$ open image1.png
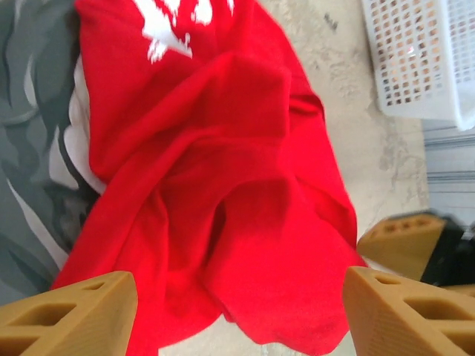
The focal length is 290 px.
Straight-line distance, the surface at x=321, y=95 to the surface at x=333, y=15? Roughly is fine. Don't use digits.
Twelve centimetres.

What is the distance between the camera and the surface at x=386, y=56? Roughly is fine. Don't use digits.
Forty centimetres.

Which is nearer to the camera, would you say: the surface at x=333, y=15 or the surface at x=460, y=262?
The surface at x=460, y=262.

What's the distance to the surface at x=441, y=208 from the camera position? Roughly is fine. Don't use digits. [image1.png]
Sixty-three centimetres.

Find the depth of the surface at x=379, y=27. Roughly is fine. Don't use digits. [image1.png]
Forty centimetres.

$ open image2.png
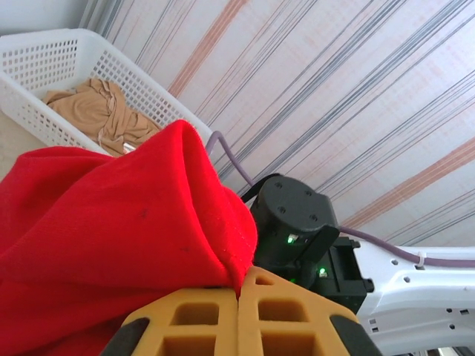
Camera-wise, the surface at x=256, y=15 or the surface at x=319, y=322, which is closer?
The surface at x=319, y=322.

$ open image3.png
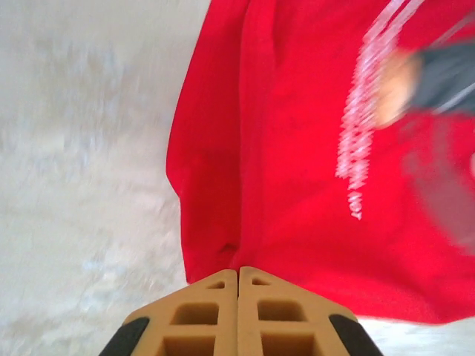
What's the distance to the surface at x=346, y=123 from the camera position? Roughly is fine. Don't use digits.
Twenty-four centimetres.

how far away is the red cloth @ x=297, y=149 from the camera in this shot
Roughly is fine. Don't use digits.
Twenty-four centimetres.

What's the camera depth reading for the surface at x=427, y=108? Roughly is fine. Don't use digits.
Twenty-four centimetres.

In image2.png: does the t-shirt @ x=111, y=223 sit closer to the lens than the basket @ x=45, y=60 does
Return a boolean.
True

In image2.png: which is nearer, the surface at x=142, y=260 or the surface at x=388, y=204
The surface at x=142, y=260.

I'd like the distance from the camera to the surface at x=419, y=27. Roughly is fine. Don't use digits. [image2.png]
Fifty centimetres.

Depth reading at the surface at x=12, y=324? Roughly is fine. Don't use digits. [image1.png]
Six centimetres.

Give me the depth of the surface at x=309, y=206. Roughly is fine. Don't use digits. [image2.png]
Twenty-three centimetres.

